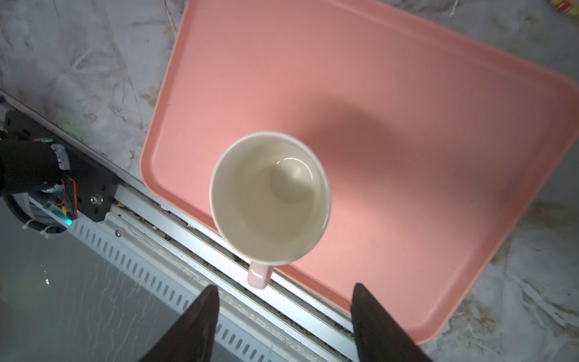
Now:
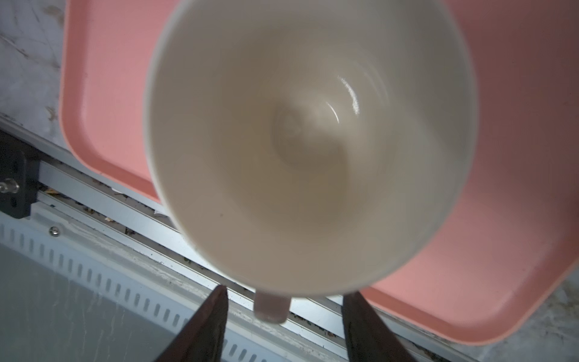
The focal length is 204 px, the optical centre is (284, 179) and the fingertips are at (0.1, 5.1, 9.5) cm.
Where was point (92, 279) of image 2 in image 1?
[136, 271]
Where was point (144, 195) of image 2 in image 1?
[183, 212]
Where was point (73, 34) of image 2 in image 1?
[158, 111]
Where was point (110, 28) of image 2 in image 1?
[180, 109]
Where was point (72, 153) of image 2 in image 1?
[142, 181]
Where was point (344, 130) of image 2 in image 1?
[316, 180]
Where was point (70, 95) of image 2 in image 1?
[148, 145]
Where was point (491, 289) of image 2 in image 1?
[421, 302]
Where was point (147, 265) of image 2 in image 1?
[177, 264]
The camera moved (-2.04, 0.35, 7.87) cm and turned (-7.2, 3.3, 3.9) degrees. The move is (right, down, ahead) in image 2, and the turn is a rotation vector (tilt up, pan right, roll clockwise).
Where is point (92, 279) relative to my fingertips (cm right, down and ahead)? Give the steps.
Same point in image 1: (136, 271)
Lens distortion: small
Without the rotation = (136, 271) rotated by (7.2, -3.3, -3.9) degrees = (131, 255)
Parallax in x = 131 - 92 = 39 px
Pixels from centre = 131 - 284 = -153 px
Depth = (focal length · move right - pixels from centre · move ahead) / parallax = (204 · (-2.04) - (-153) · 7.87) / 39 = (-416.16 - (-1204.11)) / 39 = 787.95 / 39 = 20.2 cm
Right of the camera ≈ -19.2 cm
Down from the camera ≈ 9.2 cm
Offset = (right, down, depth) - fingertips = (-19.2, 9.2, 20.2) - (0.1, 5.1, 9.5) = (-19.3, 4.1, 10.7) cm
Would the fingertips close on that exact spot? no
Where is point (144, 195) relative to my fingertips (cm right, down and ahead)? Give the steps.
Same point in image 1: (183, 212)
Lens distortion: small
Without the rotation = (183, 212) rotated by (7.2, -3.3, -3.9) degrees = (171, 194)
Parallax in x = 171 - 144 = 27 px
Pixels from centre = 171 - 284 = -113 px
Depth = (focal length · move right - pixels from centre · move ahead) / parallax = (204 · (-2.04) - (-113) · 7.87) / 27 = (-416.16 - (-889.31)) / 27 = 473.15 / 27 = 17.5 cm
Right of the camera = (x - centre x) · depth / focal length = (144 - 284) · 17.5 / 204 = -12.0 cm
Down from the camera = (y - centre y) · depth / focal length = (195 - 179) · 17.5 / 204 = 1.4 cm
Offset = (right, down, depth) - fingertips = (-12.0, 1.4, 17.5) - (0.1, 5.1, 9.5) = (-12.1, -3.7, 8.0) cm
Would the fingertips close on that exact spot? no
